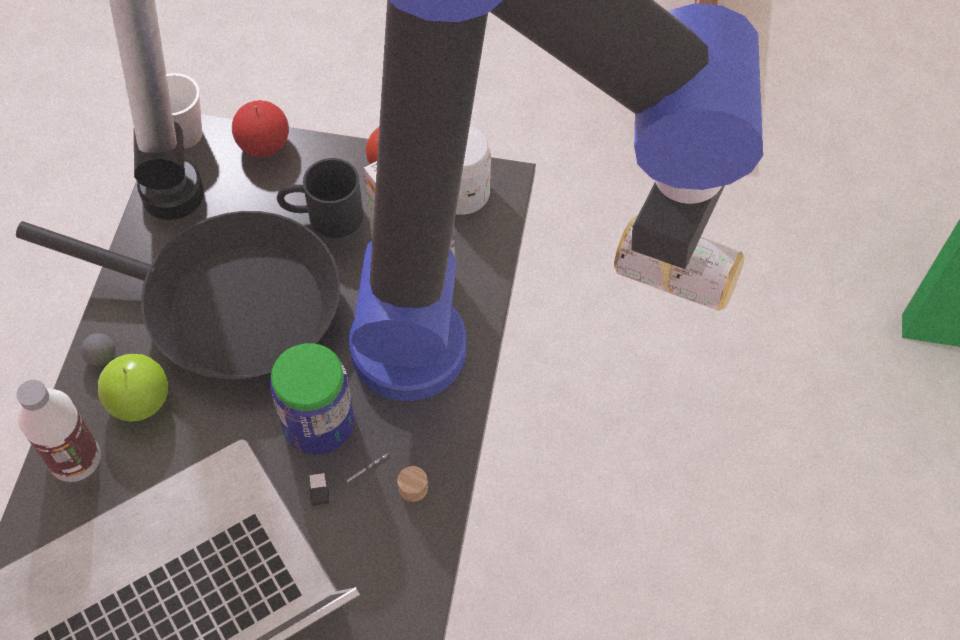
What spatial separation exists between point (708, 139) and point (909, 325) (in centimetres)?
165.8

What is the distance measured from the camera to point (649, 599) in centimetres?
226.6

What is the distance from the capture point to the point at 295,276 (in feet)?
5.073

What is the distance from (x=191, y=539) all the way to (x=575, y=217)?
1.516m

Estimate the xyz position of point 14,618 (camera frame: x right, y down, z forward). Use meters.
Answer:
(-0.498, 0.320, 1.314)

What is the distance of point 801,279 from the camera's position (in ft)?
8.614

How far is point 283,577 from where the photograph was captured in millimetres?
1339

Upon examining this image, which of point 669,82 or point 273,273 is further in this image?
point 273,273

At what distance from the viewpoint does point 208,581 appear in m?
1.336

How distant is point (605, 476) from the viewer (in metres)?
2.390

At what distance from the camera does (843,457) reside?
7.926ft

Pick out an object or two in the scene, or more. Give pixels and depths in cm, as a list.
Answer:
- cylinder [412,483]: 138.4 cm
- bottle [57,431]: 130.8 cm

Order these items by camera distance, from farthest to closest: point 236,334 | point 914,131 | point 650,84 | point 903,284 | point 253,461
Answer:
point 914,131 > point 903,284 > point 236,334 > point 253,461 > point 650,84

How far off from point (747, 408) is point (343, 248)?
46.27 inches

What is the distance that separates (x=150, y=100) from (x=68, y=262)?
4.315 feet

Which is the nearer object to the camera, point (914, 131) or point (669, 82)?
point (669, 82)

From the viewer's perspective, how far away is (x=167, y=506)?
1.380 metres

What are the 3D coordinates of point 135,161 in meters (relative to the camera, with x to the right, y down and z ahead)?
(-0.423, -0.195, 1.507)
